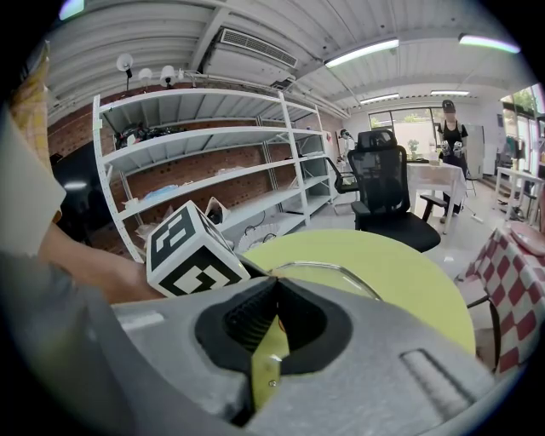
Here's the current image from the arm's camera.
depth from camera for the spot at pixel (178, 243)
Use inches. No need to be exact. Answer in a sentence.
I'd estimate 3 inches.
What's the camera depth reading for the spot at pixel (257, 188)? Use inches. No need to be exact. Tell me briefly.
Depth: 84 inches.
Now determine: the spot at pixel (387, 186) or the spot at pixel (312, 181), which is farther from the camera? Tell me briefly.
The spot at pixel (312, 181).
